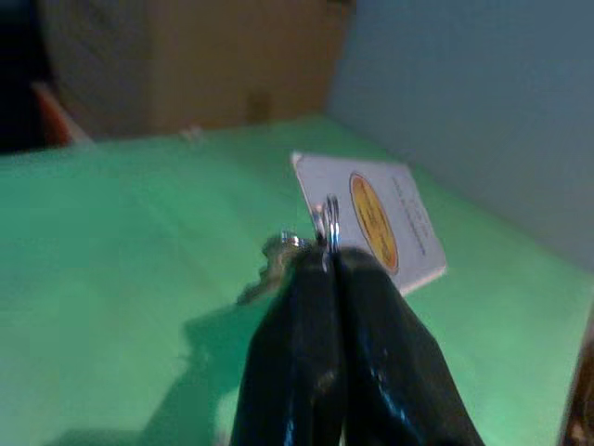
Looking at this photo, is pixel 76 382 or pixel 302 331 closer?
pixel 302 331

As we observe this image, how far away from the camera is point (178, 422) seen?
0.664 ft

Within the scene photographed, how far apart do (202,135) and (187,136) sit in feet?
0.07

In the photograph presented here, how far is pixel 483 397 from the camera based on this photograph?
27.0 cm

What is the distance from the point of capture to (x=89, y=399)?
0.20m

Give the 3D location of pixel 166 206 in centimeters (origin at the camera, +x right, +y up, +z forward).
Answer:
(-12.9, 1.7, 35.7)

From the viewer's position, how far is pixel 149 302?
0.858 ft

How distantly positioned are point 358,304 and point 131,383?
19.4 centimetres

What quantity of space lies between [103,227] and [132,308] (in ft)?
0.31

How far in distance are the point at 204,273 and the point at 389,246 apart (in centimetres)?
19.3

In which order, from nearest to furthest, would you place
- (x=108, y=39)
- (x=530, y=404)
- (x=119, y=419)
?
1. (x=119, y=419)
2. (x=530, y=404)
3. (x=108, y=39)

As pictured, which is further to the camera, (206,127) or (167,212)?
(206,127)

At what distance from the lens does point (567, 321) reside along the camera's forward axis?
37.8 cm

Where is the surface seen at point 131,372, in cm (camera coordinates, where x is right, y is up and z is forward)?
(-9.9, -8.6, 21.7)

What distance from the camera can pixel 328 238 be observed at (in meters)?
0.11

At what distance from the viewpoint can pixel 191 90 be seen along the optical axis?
42.9 cm

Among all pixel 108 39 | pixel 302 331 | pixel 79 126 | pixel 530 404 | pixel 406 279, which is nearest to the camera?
pixel 302 331

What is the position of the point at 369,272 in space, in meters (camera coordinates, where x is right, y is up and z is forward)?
(0.014, -0.010, 0.077)

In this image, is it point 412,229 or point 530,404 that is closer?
point 412,229

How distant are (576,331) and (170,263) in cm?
39.1

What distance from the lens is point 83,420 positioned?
191 millimetres

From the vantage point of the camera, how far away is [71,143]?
24.48 inches

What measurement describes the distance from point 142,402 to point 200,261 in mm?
124
